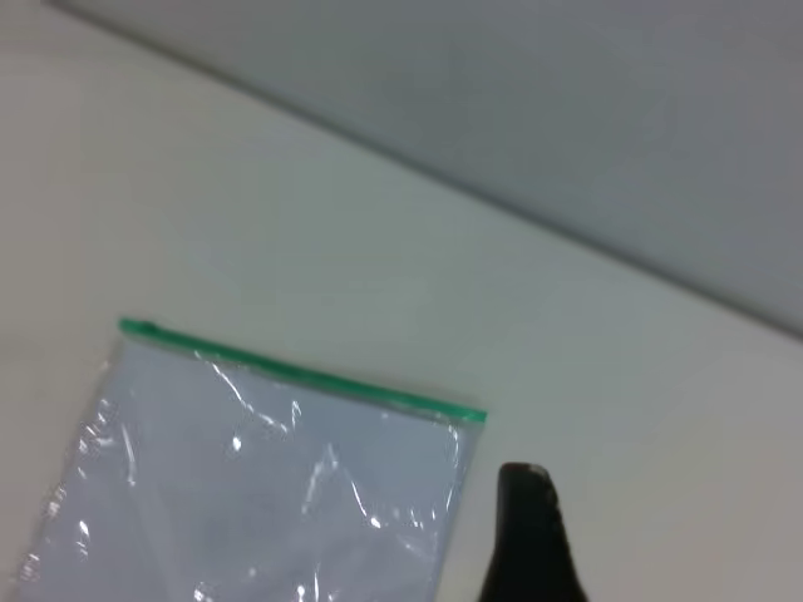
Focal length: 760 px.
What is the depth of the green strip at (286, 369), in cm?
67.1
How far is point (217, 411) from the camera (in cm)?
65.1
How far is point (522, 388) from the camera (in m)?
0.66
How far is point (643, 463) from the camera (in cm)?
63.5
